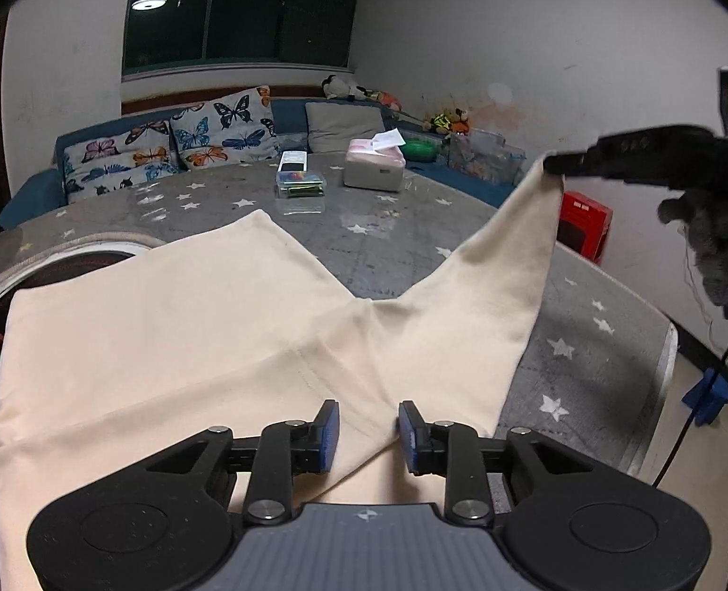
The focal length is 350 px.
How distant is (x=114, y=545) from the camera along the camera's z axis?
0.119 feet

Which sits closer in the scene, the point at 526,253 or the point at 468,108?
the point at 526,253

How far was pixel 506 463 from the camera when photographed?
0.086 m

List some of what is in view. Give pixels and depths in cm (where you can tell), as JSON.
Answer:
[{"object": "red box", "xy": [582, 226], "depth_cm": 151.7}, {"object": "clear plastic box", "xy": [301, 183]}, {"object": "grey star-print table", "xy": [377, 237], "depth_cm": 36.4}, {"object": "white tissue box", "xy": [374, 169], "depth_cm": 49.1}, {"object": "remote", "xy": [292, 162], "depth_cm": 55.8}]

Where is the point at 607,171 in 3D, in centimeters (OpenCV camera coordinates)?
(15.6, -8.4, 17.7)

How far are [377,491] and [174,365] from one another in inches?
5.35

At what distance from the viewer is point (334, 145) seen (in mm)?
2147

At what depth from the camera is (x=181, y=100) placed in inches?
72.56

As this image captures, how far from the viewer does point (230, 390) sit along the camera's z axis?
17.6 cm

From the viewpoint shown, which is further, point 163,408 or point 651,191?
point 651,191

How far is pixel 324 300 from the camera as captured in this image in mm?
249

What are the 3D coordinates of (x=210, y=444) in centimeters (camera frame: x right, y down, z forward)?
(-4.2, 4.0, 8.3)

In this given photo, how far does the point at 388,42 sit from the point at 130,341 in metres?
3.168

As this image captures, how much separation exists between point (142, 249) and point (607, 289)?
530 millimetres

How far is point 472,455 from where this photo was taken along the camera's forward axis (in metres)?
0.080

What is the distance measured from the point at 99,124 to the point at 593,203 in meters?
2.680

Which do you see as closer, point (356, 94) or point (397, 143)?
point (397, 143)

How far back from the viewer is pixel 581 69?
4.688 ft
